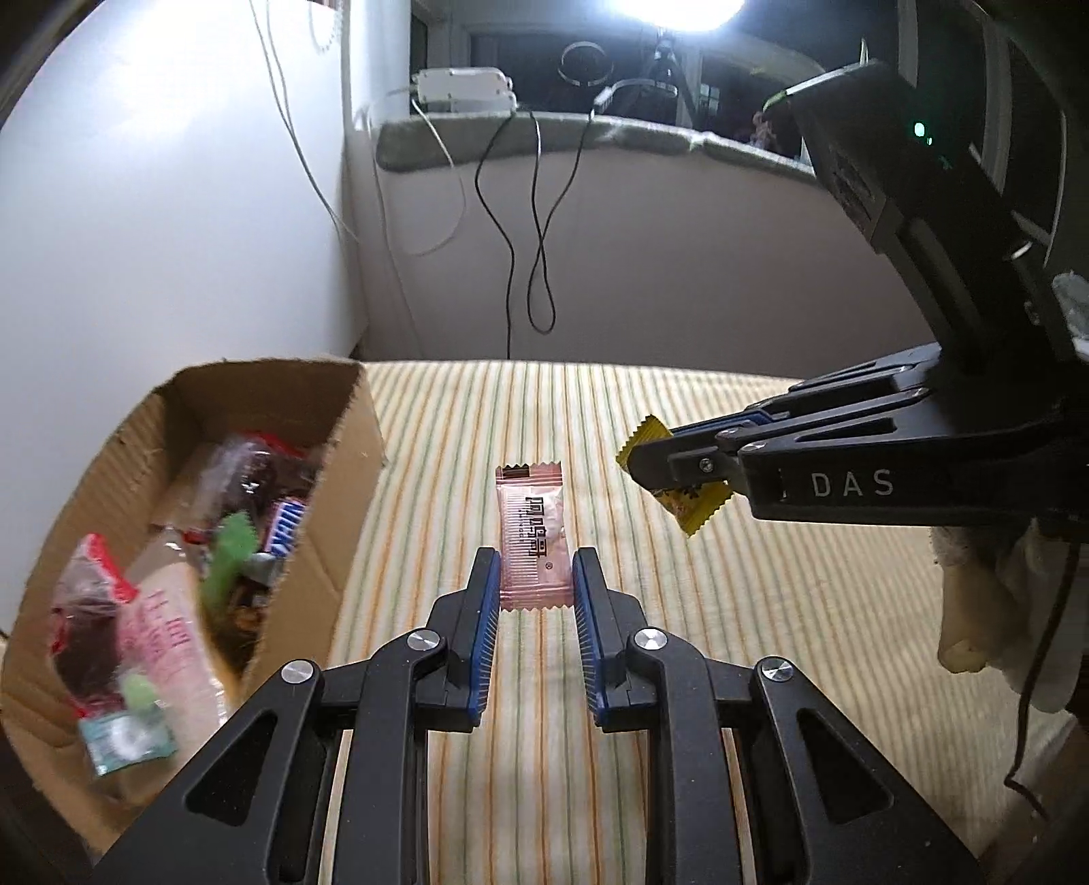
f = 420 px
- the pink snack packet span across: 20 mm
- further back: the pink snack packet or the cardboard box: the cardboard box
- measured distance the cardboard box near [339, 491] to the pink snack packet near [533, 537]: 91 mm
